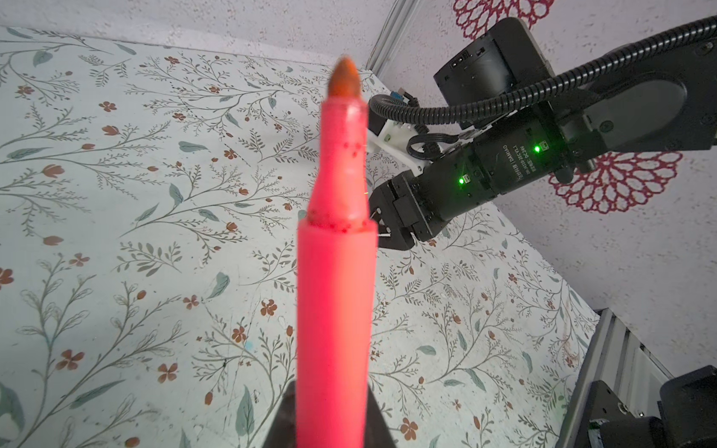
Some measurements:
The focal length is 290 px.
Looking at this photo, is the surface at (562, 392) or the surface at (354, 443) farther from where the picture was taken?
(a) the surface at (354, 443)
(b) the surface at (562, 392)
b
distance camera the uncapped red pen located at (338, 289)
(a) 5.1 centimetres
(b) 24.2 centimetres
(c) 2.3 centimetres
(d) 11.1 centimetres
a
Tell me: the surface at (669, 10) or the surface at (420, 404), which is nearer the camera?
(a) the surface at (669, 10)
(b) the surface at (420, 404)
b
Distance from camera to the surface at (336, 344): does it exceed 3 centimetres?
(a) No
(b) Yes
b
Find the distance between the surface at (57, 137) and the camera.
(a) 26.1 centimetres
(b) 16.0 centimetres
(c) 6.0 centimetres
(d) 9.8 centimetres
a
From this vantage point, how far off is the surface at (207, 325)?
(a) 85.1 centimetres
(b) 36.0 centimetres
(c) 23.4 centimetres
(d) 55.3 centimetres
c
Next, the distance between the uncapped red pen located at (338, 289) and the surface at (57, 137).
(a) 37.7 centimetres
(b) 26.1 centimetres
a
